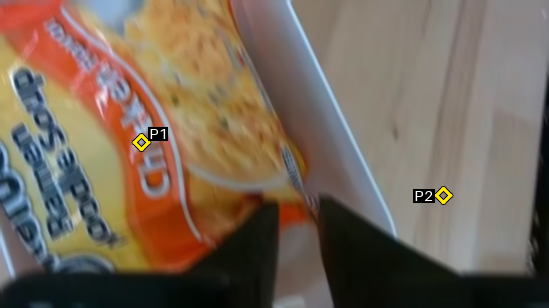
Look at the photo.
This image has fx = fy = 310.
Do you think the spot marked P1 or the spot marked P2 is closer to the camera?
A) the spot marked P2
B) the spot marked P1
B
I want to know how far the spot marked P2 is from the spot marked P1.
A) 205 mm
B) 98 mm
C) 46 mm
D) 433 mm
A
